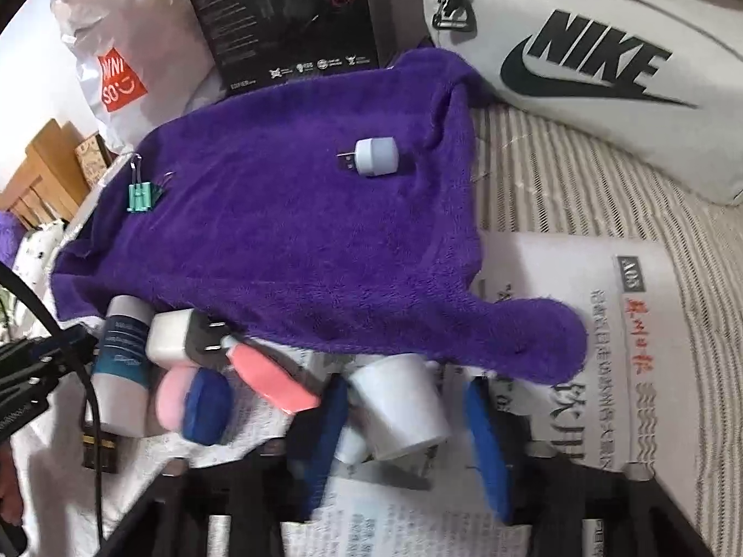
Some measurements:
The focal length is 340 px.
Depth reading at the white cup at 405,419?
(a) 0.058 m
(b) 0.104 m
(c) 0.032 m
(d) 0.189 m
b
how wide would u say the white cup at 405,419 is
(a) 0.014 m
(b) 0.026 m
b
